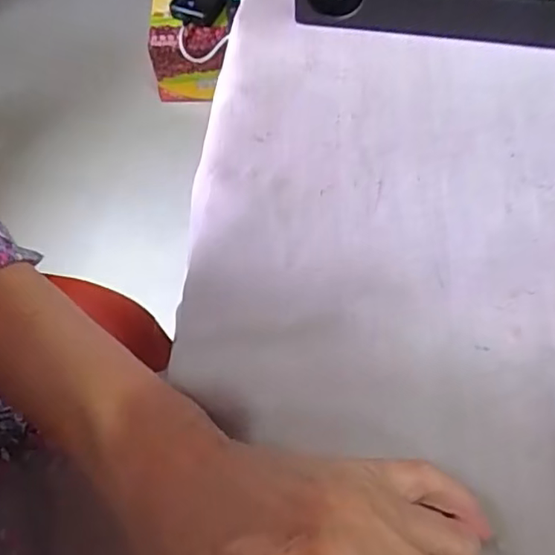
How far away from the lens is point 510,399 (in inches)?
10.04

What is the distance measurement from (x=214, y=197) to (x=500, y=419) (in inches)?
7.22

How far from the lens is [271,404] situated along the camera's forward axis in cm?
25.1

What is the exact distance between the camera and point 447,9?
1.157ft

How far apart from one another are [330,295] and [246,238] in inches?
2.17

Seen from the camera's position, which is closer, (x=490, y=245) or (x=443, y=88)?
(x=490, y=245)

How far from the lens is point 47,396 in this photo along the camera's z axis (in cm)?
21.7

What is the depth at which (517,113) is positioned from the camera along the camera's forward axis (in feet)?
1.086

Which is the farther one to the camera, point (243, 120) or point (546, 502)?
point (243, 120)

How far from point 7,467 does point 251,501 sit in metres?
0.180

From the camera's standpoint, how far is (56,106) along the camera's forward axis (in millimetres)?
1153

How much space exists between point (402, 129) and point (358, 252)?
85 millimetres

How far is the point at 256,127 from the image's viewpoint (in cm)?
33.5

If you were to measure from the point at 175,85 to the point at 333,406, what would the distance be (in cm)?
90.5

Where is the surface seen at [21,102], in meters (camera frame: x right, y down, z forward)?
(-0.512, -0.348, 1.175)

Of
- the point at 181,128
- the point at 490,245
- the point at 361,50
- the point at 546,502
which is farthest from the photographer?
the point at 181,128

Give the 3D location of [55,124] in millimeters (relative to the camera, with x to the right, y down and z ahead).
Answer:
(-449, -307, 1187)

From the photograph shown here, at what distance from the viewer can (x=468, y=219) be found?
300 millimetres

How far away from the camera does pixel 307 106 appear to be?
343 mm

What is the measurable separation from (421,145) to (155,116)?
2.889ft

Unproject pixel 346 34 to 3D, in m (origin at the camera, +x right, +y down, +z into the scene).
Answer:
(0.043, -0.150, 0.367)

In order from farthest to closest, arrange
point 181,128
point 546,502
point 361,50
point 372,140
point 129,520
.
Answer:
point 181,128
point 361,50
point 372,140
point 546,502
point 129,520
